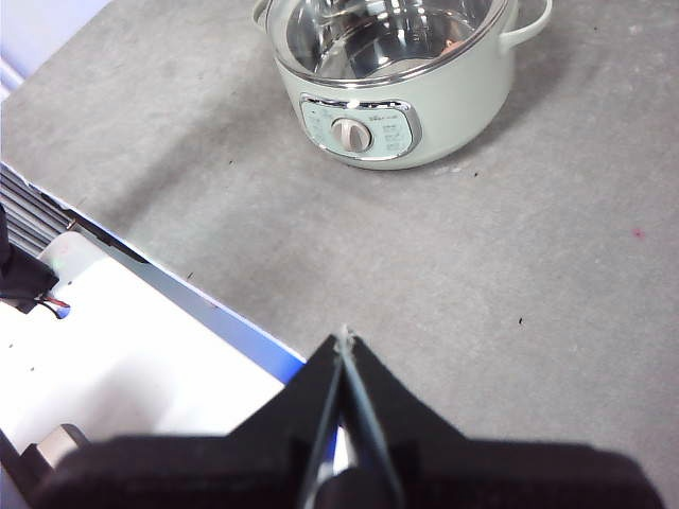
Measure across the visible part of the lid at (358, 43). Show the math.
True size ~ 19.3 cm
Edge pixels: (273, 43), (473, 43)
Size in pixels = 473 - 273 = 200 px
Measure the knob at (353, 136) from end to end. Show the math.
True size ~ 3.8 cm
Edge pixels: (340, 119), (365, 150)
Size in pixels = sqrt((365 - 340)**2 + (150 - 119)**2) = 40 px
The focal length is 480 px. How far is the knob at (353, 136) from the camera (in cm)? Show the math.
Depth = focal length * true size / size in pixels = 480 * 3.8 / 40 = 45.6 cm
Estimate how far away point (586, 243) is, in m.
0.43
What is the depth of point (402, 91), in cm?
40.9
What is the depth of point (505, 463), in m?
0.06
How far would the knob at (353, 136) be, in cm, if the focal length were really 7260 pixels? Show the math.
Depth = focal length * true size / size in pixels = 7260 * 3.8 / 40 = 689.7 cm
